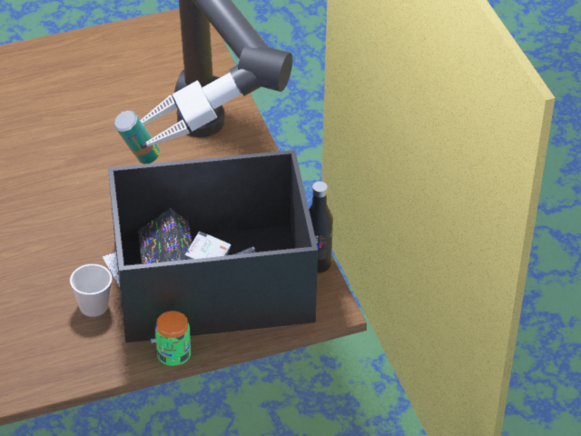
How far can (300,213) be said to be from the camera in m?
3.516

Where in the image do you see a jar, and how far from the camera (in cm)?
(172, 338), 337.1 cm

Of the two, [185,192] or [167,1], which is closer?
[185,192]

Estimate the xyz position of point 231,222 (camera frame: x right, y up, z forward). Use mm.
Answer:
(-131, -11, 3686)

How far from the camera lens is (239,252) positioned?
365.9 centimetres

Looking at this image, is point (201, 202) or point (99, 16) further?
point (99, 16)

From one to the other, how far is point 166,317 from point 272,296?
22.5 centimetres

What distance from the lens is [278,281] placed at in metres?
3.411

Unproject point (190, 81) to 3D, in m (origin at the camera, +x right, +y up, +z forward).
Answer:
(-0.230, 0.313, 3.834)

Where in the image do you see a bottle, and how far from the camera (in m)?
[321, 225], 3.521 m

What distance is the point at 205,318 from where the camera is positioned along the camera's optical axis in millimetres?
3458

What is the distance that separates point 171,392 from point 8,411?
1253 mm

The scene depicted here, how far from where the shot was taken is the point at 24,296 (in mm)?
3564

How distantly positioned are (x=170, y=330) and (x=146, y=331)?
0.108 metres

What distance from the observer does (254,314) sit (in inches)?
136.73

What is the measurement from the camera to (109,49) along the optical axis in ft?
13.622

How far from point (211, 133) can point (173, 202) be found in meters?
0.354

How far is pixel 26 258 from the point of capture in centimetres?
364.3
